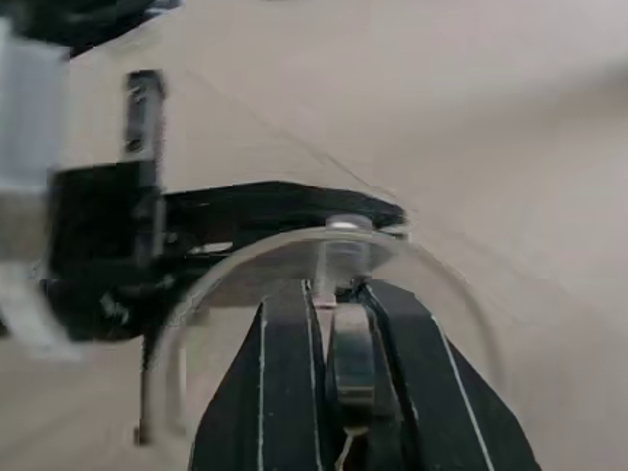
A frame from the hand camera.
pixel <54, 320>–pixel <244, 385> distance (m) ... 0.125
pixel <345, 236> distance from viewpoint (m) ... 0.156
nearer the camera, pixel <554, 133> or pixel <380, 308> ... pixel <380, 308>
